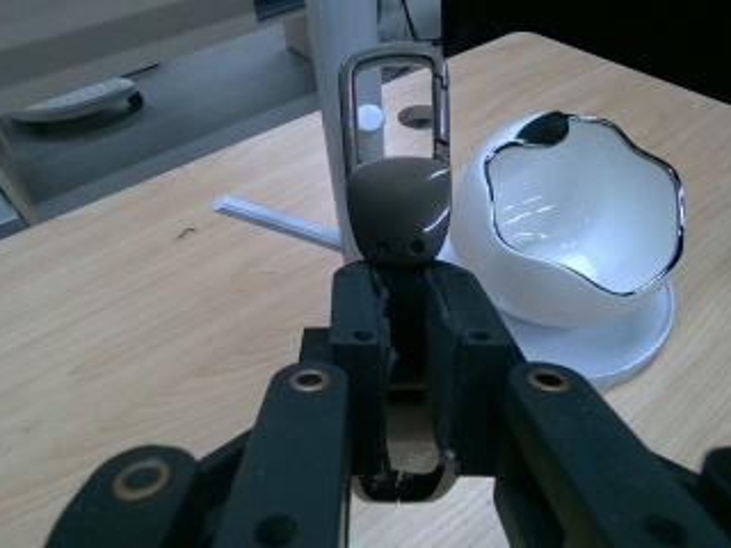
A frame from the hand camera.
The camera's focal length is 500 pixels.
Prompt: Checking: how far is the key fob at x=396, y=211 from my camera right now? Tell me briefly.
Response: Roughly 0.110 metres.

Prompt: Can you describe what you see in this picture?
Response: A black gripper holds a dark, shiny keychain with a metal clip above a light wood-look table, where a white bowl with a wavy, dark-edged rim sits on a round white base near a pale post.

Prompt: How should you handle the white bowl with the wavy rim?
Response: Grip it gently and keep it steady, since it looks breakable.

Prompt: I want to know how far point x=167, y=254 is from the camera. Tell me briefly.
Response: Close to 0.403 metres.

Prompt: Let me know whether point x=298, y=263 is farther from the camera than 0.68 metres. Reply YES or NO.
Response: NO

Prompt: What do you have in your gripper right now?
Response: A dark, shiny keychain with a metal clip

